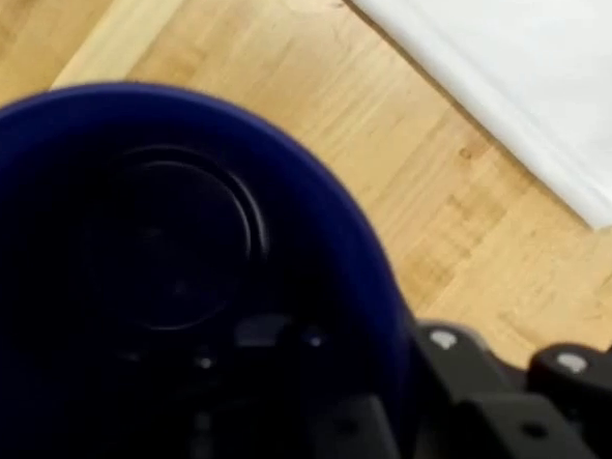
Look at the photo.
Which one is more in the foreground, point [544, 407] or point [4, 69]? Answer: It looks like point [544, 407] is nearer.
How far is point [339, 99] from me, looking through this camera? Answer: Somewhere near 366 mm.
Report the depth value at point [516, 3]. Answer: Its depth is about 361 mm.
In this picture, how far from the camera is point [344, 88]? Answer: Roughly 366 mm.
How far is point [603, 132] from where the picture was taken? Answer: Looks like 362 mm.
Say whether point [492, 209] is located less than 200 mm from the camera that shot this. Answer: No.
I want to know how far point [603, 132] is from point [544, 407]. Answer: Around 283 mm.
